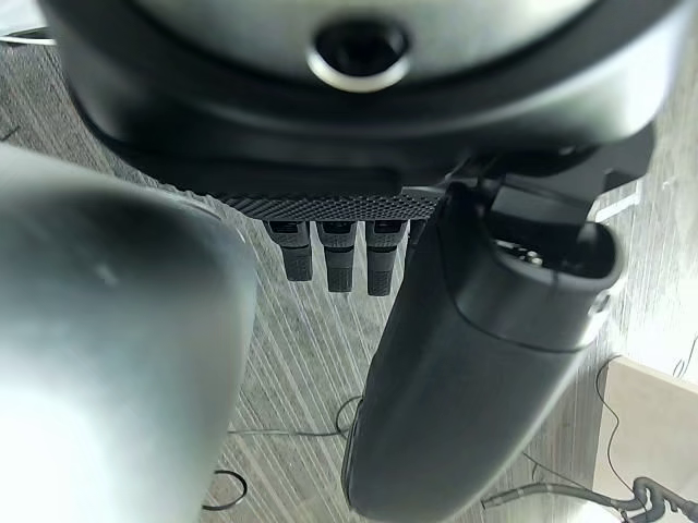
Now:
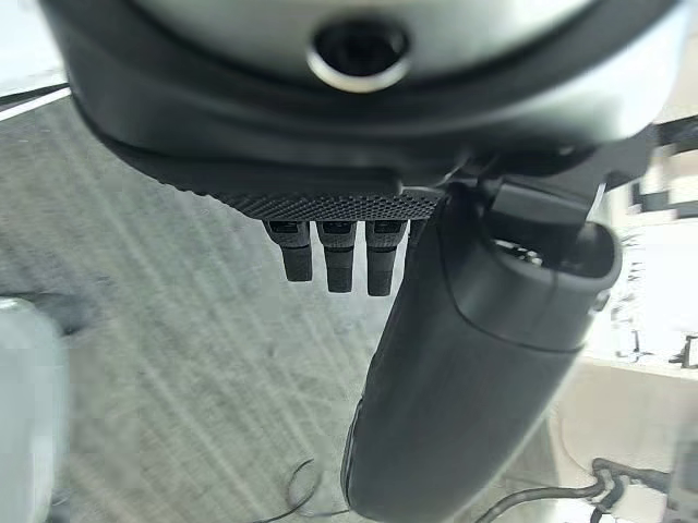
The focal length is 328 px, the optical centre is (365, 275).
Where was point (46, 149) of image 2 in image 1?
hidden
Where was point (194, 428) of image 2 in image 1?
[273, 344]
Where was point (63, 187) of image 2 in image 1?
hidden
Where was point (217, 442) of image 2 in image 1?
[289, 360]
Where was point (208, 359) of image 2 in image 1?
[293, 288]
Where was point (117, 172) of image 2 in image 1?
hidden
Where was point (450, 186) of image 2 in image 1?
on the gripper
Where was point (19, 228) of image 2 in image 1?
hidden
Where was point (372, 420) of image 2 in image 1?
on the gripper
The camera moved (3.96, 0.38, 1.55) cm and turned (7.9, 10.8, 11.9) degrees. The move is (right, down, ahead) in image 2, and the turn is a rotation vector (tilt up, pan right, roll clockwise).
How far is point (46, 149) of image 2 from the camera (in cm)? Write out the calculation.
In image 1: hidden, so can't triangulate
Depth ≈ 48.0 cm
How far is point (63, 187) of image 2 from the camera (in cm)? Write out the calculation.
In image 1: hidden, so can't triangulate
Depth ≈ 49.3 cm
